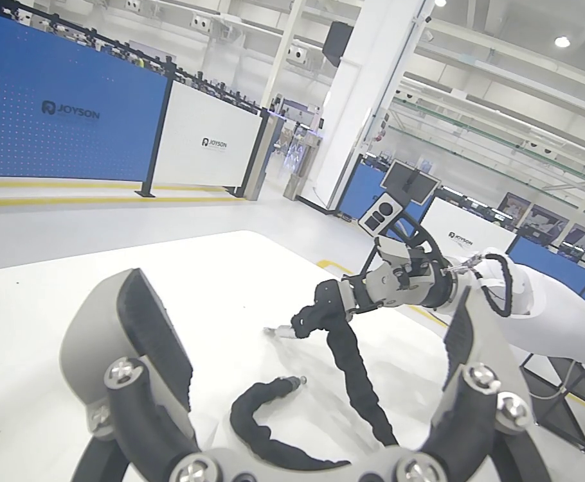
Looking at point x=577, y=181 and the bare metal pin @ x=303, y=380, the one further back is point x=577, y=181.
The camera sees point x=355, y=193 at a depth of 4.4 m.
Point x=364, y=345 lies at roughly 0.5 m from the camera.
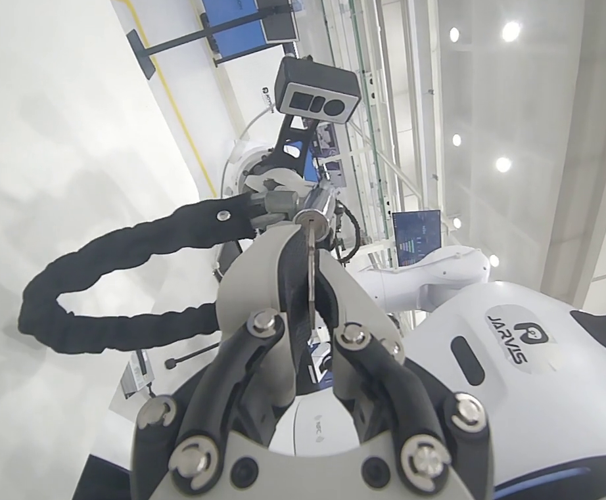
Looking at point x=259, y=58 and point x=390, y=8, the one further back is point x=390, y=8.
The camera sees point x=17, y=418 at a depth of 0.2 m.
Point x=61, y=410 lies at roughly 0.3 m from the camera.
